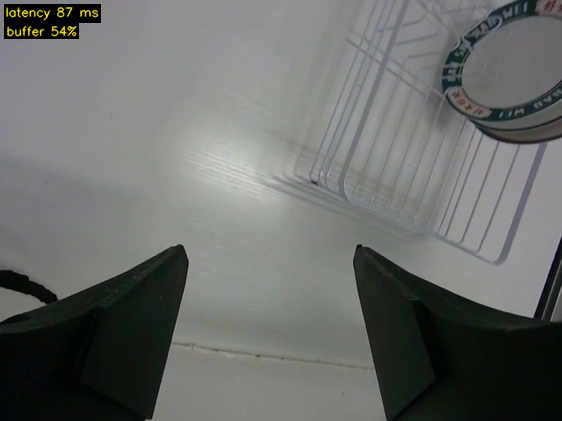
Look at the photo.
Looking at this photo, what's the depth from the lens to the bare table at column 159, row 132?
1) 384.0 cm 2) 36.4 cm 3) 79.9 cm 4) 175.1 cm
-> 2) 36.4 cm
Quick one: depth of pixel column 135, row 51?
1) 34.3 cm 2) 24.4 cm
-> 1) 34.3 cm
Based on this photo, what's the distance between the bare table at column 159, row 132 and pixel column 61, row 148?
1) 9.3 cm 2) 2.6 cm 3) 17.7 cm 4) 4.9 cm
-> 1) 9.3 cm
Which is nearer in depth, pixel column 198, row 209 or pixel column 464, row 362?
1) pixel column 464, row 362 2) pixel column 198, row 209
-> 1) pixel column 464, row 362
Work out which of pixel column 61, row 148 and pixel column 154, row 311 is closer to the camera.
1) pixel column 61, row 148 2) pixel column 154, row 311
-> 2) pixel column 154, row 311
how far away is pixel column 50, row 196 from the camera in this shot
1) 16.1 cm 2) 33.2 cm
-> 2) 33.2 cm
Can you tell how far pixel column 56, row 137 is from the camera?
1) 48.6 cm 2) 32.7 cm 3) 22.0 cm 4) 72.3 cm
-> 2) 32.7 cm
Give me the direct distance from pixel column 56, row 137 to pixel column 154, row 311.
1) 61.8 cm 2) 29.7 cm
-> 2) 29.7 cm
